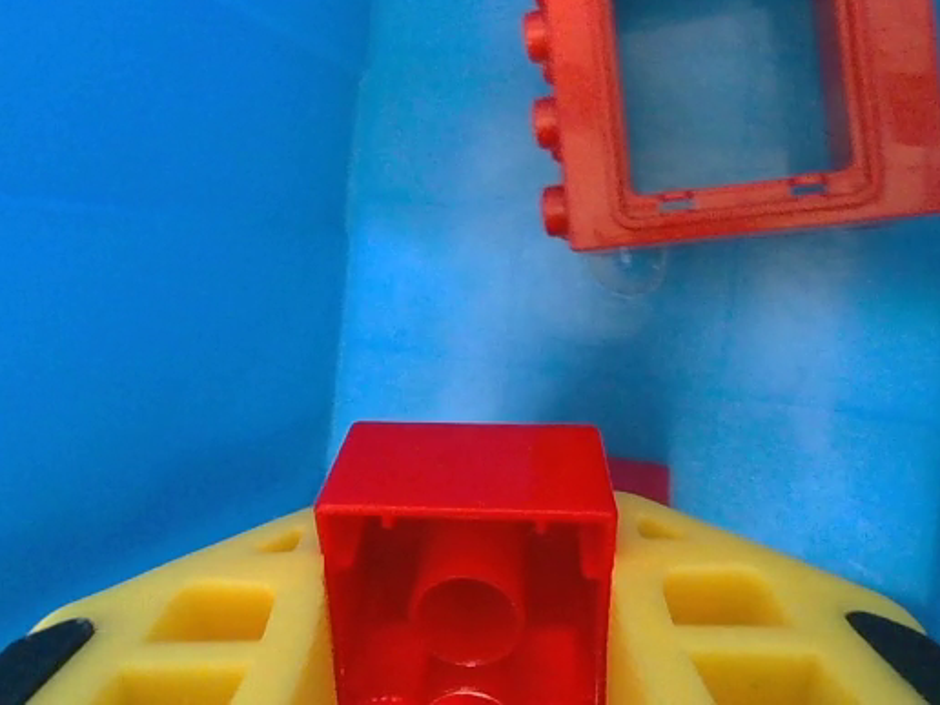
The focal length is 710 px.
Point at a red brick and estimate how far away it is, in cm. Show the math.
Position in the image: (465, 551)
Endpoints: (325, 563), (613, 563)
Span in pixels = 613 - 325 = 288 px
Real span: about 2.9 cm
Depth = focal length * real span / span in pixels = 710 * 2.9 / 288 = 7.1 cm
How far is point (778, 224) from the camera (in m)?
0.11
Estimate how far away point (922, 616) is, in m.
0.13
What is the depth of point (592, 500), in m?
0.07
